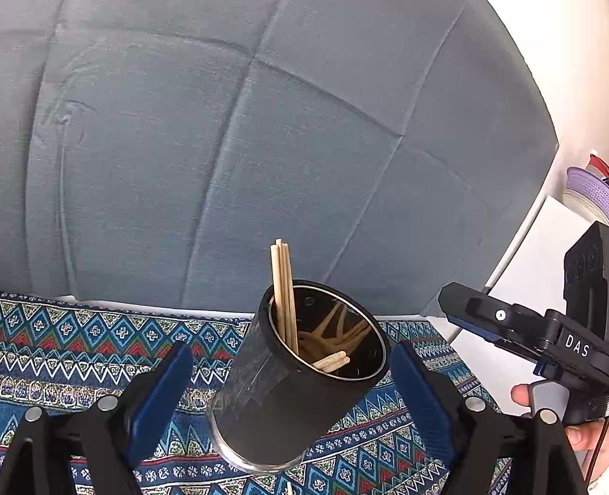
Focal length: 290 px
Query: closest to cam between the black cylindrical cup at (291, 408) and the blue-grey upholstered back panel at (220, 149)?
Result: the black cylindrical cup
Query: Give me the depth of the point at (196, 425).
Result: 8 in
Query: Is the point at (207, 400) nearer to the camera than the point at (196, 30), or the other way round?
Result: the point at (196, 30)
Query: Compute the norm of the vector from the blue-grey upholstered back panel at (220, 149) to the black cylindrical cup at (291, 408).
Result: 8 in
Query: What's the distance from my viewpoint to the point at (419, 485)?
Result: 9 in
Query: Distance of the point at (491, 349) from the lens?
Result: 23 in
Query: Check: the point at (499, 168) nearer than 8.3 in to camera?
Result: no
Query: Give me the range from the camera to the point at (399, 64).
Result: 9 in
